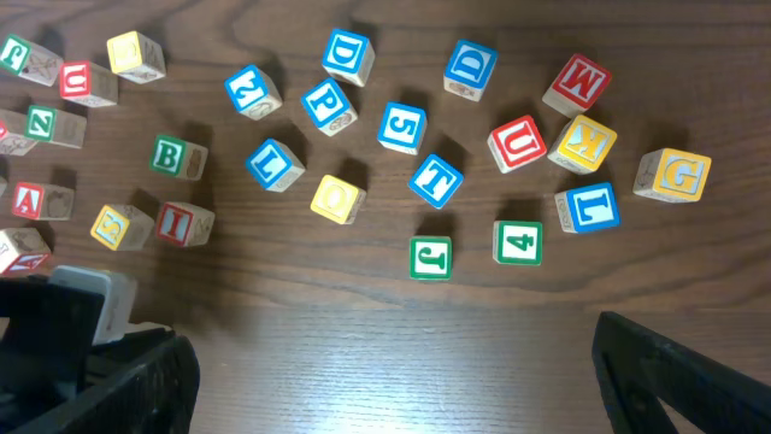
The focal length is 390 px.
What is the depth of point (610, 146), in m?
0.267
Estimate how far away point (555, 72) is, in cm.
30.2
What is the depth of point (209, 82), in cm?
34.9
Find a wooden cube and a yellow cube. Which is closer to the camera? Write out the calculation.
Wooden cube: at (122, 229), depth ≈ 32.7 cm
Yellow cube: at (587, 138), depth ≈ 27.0 cm
Compare the depths: 27.0 < 32.7
Closer: yellow cube
